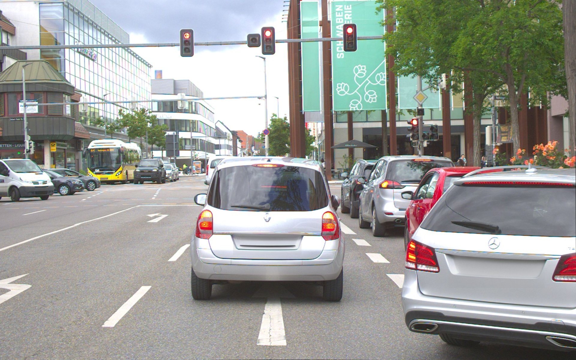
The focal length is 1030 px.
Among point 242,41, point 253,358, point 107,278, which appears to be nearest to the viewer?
point 253,358

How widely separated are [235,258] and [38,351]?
9.62ft

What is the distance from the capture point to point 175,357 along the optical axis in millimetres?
8002

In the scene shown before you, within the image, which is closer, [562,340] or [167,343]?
[562,340]

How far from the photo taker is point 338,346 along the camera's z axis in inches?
341

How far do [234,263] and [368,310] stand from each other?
1.47 metres

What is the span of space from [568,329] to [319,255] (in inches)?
167

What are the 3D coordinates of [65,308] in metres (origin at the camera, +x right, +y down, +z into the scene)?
(-2.26, 1.34, 10.52)

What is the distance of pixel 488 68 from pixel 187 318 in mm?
22276

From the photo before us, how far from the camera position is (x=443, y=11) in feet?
90.2

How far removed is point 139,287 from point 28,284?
1.40m

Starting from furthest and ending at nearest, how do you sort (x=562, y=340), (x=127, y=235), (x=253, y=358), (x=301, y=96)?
(x=301, y=96) → (x=127, y=235) → (x=253, y=358) → (x=562, y=340)

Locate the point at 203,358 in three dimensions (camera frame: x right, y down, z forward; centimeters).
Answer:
(-64, 140, 797)

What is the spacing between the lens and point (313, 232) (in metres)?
10.7

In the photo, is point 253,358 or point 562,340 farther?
point 253,358

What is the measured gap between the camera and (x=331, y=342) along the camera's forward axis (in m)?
8.78

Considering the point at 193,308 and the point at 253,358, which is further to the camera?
the point at 193,308

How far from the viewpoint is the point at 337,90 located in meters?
68.6

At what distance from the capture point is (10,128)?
76.2m

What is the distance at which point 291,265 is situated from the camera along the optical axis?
10664 millimetres

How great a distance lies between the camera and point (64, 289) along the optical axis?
12.0m

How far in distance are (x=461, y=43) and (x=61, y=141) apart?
54.7 metres

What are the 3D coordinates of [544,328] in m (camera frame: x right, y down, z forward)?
(1.71, 0.99, 6.78)
